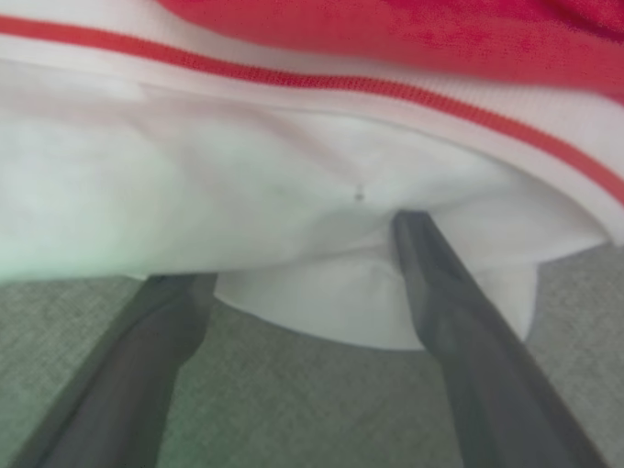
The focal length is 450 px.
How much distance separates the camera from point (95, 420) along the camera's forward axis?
0.06 metres

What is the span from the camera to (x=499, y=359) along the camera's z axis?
0.219 feet

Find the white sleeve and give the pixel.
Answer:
[128,184]

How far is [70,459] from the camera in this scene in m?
0.06

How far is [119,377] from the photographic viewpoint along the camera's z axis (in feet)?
0.22
